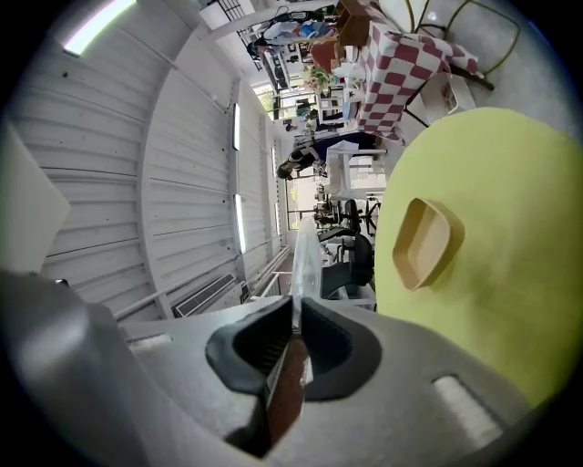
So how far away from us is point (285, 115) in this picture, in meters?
4.46
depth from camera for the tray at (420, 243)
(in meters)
0.23
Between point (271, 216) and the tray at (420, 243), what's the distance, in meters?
5.03
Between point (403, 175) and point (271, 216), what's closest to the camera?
point (403, 175)
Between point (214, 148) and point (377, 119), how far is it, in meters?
3.11
